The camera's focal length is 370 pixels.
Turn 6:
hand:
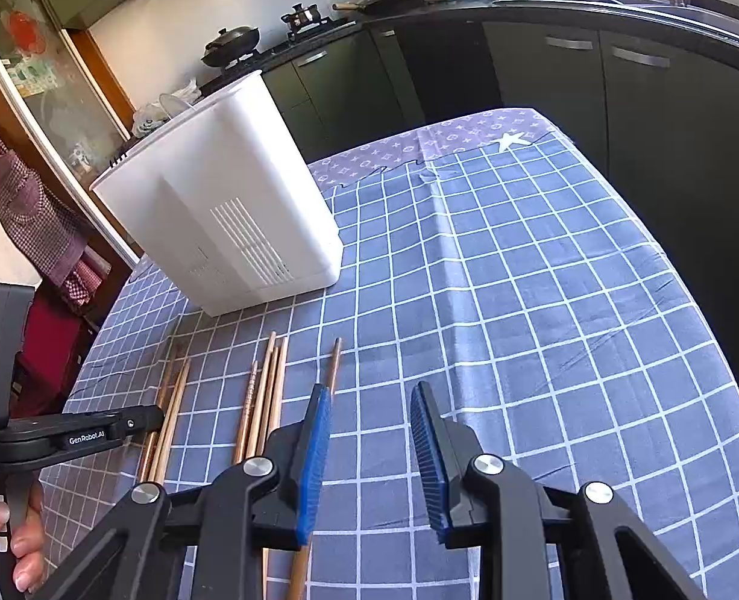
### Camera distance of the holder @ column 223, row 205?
Approximately 219 mm

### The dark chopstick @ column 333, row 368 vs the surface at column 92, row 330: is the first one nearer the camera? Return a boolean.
True

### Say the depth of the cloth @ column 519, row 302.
Approximately 207 mm

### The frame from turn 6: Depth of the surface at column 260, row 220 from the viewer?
Approximately 229 mm

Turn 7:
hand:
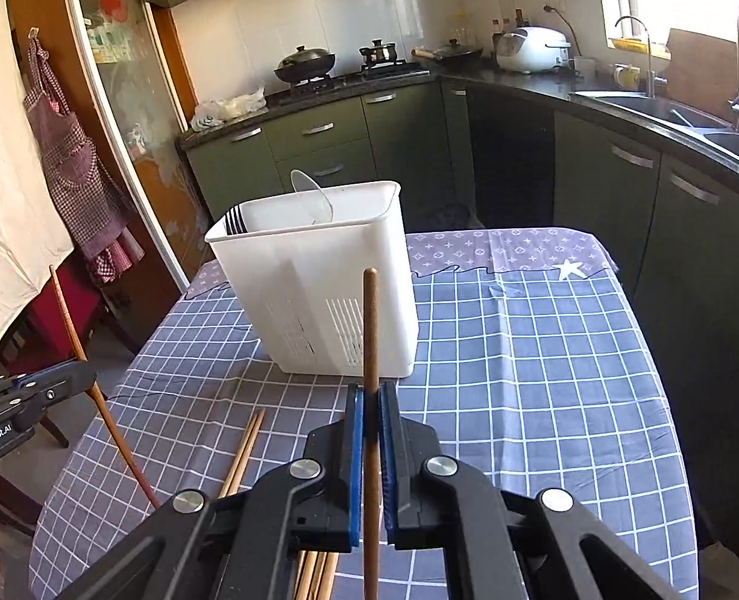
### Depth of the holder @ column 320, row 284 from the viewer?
Approximately 261 mm

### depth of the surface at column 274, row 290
Approximately 275 mm

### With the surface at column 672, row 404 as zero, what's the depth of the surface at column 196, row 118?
Approximately 962 mm

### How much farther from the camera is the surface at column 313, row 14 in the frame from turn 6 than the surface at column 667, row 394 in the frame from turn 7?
796 mm

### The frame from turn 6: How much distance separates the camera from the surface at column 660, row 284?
Approximately 173 mm

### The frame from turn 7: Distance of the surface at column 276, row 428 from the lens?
Approximately 304 mm

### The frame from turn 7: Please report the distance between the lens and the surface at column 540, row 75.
Approximately 1178 mm

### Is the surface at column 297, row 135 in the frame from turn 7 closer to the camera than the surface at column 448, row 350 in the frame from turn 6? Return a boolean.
False

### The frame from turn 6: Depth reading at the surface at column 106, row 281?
Approximately 1185 mm

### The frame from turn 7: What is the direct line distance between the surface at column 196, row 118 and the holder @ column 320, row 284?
Approximately 1871 mm

